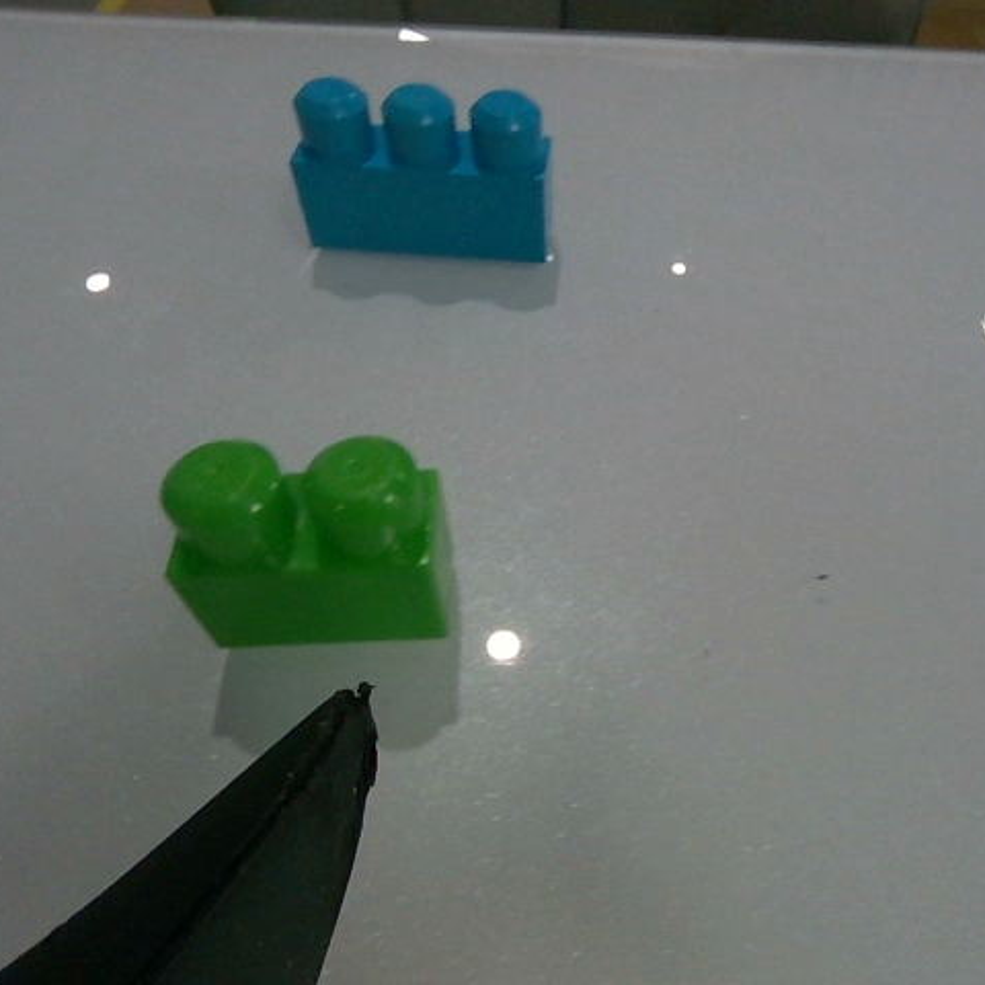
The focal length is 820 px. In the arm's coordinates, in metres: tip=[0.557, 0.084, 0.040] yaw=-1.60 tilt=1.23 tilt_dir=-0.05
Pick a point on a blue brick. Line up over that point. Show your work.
Blue brick: pixel (421, 173)
Going straight down, the gripper lands at: (598, 923)
Error right in the image ≈ -0.075 m
Error up in the image ≈ 0.243 m
Image right, in the arm's axes = (cos(yaw), sin(yaw)) = (cos(-1.60), sin(-1.60)) = (-0.029, -1.000)
Image up, in the arm's axes = (-sin(yaw), cos(yaw)) = (1.000, -0.029)
Move = error right × image right + error up × image up = -0.075 × (-0.029, -1.000) + 0.243 × (1.000, -0.029) = (0.245, 0.068) m
New position = tip + move = (0.557, 0.084) + (0.245, 0.068) = (0.802, 0.152) m
Length of the move = √(0.245² + 0.068²) = 0.254 m
Lined up already (within 0.02 m)? 0.254 ≥ 0.02, so no
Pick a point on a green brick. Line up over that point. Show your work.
Green brick: pixel (312, 542)
Going straight down, the gripper lands at: (598, 923)
Error right in the image ≈ -0.075 m
Error up in the image ≈ 0.072 m
Image right, in the arm's axes = (cos(yaw), sin(yaw)) = (cos(-1.60), sin(-1.60)) = (-0.029, -1.000)
Image up, in the arm's axes = (-sin(yaw), cos(yaw)) = (1.000, -0.029)
Move = error right × image right + error up × image up = -0.075 × (-0.029, -1.000) + 0.072 × (1.000, -0.029) = (0.074, 0.073) m
New position = tip + move = (0.557, 0.084) + (0.074, 0.073) = (0.631, 0.157) m
Length of the move = √(0.074² + 0.073²) = 0.104 m
Lined up already (within 0.02 m)? 0.104 ≥ 0.02, so no
